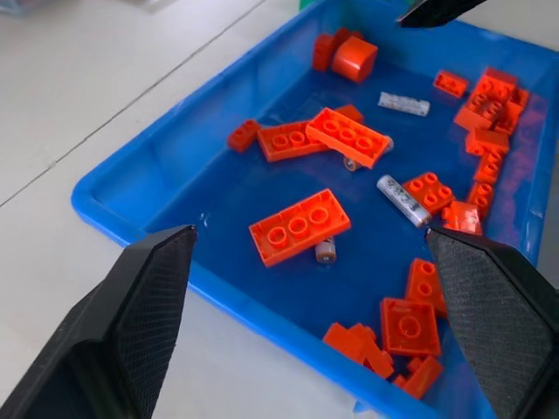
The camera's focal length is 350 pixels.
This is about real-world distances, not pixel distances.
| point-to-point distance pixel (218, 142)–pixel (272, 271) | 111 millimeters. |
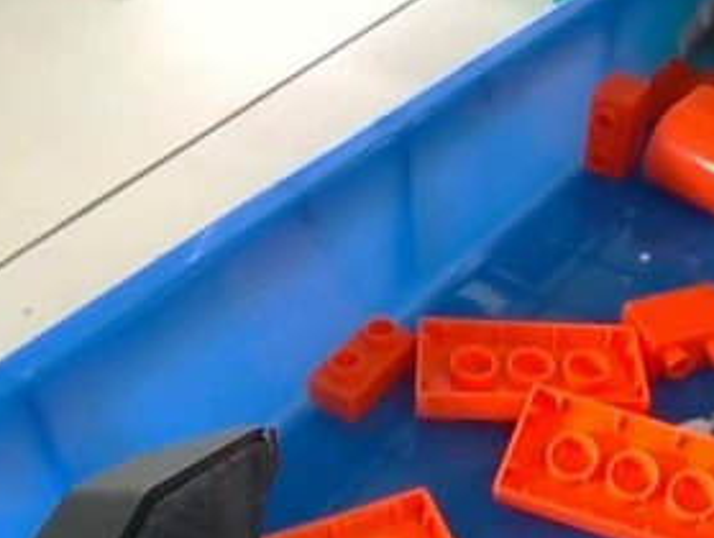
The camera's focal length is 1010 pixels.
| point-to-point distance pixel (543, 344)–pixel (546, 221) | 66 millimeters. |
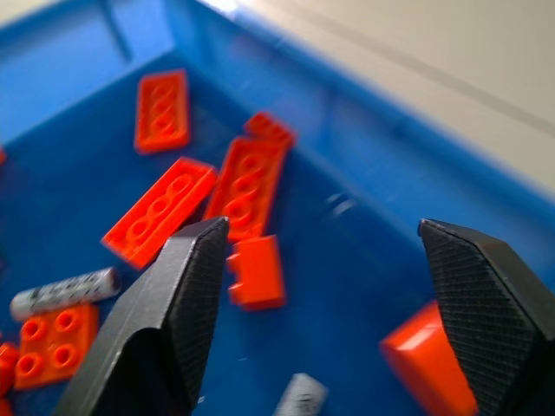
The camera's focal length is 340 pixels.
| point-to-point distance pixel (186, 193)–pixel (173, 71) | 104 millimeters. |
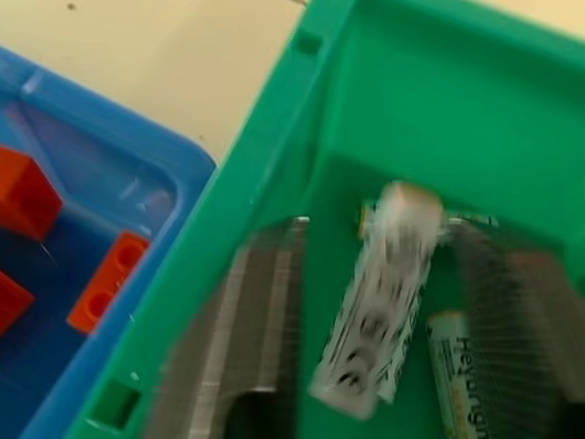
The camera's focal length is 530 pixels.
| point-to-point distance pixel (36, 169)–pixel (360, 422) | 130 millimeters. |
